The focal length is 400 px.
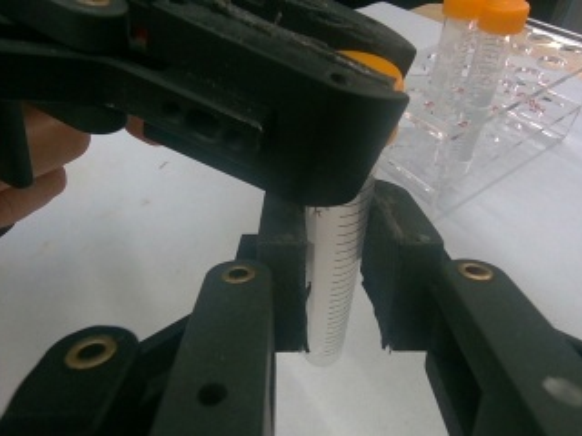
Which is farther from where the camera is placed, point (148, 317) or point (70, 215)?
point (70, 215)

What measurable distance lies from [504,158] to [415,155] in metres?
0.094

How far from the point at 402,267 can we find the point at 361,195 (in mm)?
18

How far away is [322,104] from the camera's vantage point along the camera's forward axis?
0.209ft

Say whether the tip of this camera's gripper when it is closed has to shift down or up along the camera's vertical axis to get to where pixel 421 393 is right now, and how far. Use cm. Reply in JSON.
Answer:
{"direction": "down", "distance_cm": 7.5}

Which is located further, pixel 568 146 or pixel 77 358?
pixel 568 146

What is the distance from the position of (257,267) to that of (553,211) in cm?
24.9

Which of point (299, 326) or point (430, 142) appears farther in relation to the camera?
point (430, 142)

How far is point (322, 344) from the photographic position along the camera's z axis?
4.69 inches

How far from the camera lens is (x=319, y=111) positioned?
6.4 cm

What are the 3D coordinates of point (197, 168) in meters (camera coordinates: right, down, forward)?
(-0.071, -0.038, 0.305)

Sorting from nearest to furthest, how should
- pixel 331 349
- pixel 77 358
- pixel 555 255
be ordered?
pixel 77 358 < pixel 331 349 < pixel 555 255

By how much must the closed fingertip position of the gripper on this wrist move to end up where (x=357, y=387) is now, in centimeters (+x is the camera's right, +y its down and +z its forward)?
(1.9, 7.4, 7.3)

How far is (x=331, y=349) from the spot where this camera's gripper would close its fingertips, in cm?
3.7

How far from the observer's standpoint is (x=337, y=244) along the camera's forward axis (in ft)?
0.294

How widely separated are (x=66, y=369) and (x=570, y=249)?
0.262 m

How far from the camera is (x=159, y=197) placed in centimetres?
28.6

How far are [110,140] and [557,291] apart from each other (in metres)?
0.340

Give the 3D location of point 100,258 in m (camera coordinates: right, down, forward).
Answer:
(-0.119, 0.026, 0.251)

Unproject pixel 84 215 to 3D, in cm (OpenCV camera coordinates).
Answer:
(-14.3, -0.2, 27.8)

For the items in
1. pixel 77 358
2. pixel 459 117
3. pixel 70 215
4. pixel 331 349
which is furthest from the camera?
pixel 70 215

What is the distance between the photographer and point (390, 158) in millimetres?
251

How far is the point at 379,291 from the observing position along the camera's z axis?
8.6cm

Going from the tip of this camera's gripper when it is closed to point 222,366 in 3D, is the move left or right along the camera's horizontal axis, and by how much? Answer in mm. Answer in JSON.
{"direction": "left", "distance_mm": 22}

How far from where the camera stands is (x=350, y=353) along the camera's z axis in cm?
19.7

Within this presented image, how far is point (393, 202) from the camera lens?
8.9 cm

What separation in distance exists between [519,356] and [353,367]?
0.494 ft
